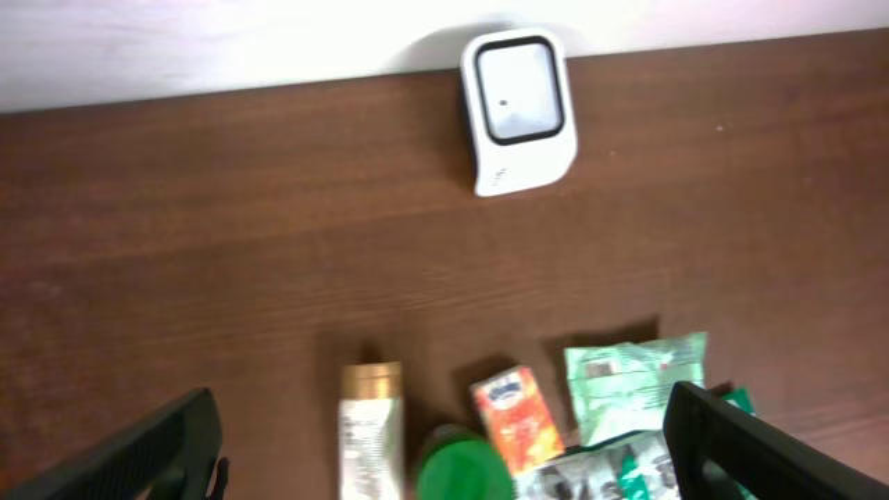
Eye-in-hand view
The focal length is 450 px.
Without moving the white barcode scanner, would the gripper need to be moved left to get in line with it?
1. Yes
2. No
2
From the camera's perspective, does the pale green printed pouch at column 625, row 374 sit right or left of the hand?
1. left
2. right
2
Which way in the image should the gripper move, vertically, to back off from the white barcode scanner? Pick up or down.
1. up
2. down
2
